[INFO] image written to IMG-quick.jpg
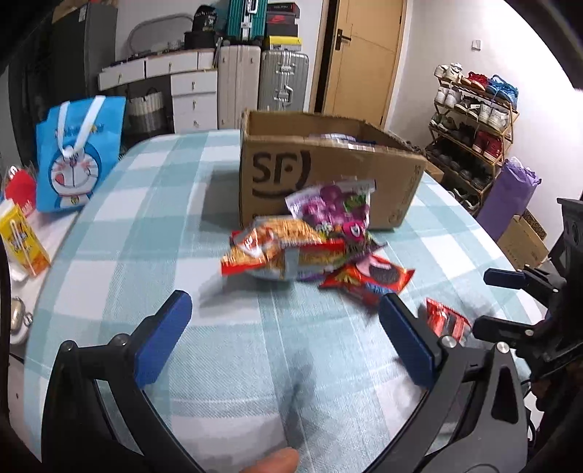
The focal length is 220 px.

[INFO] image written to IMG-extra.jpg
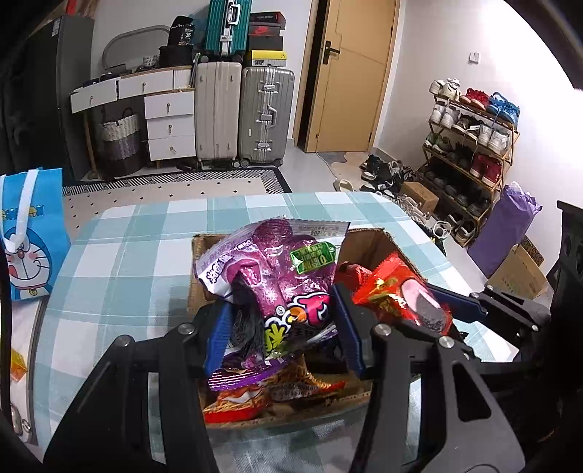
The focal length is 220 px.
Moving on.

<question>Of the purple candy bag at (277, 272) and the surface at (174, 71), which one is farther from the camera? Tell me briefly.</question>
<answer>The surface at (174, 71), it's more distant.</answer>
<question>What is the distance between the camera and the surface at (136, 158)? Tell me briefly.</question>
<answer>Around 192.9 cm.</answer>
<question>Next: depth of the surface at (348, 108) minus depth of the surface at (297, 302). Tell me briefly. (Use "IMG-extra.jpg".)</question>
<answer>273.4 cm more distance.</answer>
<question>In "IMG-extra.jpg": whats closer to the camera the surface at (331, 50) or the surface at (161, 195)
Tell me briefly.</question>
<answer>The surface at (161, 195) is the nearer one.</answer>
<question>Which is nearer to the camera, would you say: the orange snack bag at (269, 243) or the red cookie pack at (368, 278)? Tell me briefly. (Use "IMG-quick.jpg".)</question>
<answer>The orange snack bag.</answer>
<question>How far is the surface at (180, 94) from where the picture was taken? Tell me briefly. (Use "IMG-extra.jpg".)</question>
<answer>Roughly 165.8 cm.</answer>
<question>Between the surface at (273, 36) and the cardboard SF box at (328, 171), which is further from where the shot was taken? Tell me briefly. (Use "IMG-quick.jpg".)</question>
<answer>That would be the surface at (273, 36).</answer>
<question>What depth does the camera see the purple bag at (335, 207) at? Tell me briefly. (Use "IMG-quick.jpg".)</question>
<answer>About 27.3 cm from the camera.</answer>
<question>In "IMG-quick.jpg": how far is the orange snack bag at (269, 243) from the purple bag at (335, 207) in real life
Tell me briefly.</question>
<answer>Best guess: 10.6 cm.</answer>
